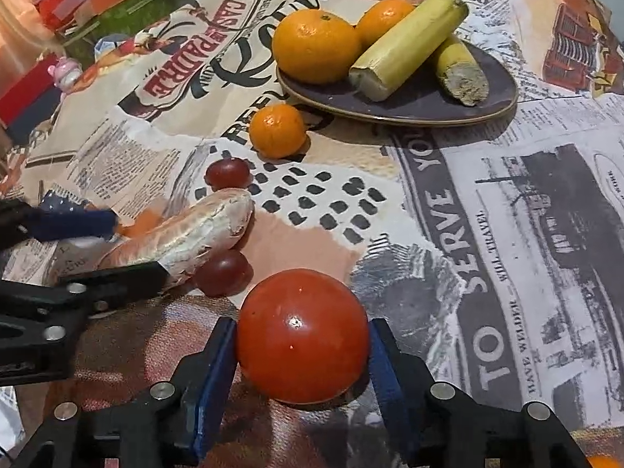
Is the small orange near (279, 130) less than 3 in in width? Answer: yes
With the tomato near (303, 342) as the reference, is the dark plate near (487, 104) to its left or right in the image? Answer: right
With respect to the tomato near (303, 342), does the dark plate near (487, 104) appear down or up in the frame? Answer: up
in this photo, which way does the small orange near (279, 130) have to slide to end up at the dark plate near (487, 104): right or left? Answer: right
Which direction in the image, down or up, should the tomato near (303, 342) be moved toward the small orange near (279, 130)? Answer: up
